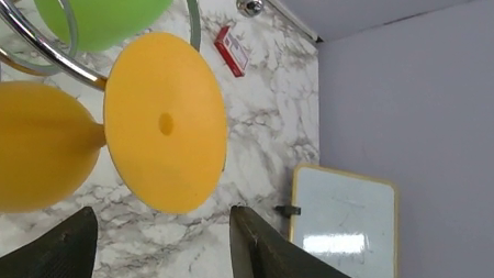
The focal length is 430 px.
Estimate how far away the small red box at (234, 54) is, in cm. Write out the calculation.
Actual size ≈ 7.1 cm
Endpoints: (219, 31), (245, 71)
Size in the image = √((245 − 219)² + (71 − 31)²) = 48 px
Distance from the camera = focal length × actual size ÷ size in the image = 430 × 7.1 ÷ 48 = 63.6 cm
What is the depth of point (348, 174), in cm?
76.2
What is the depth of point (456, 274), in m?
0.732
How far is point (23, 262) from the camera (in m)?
0.093
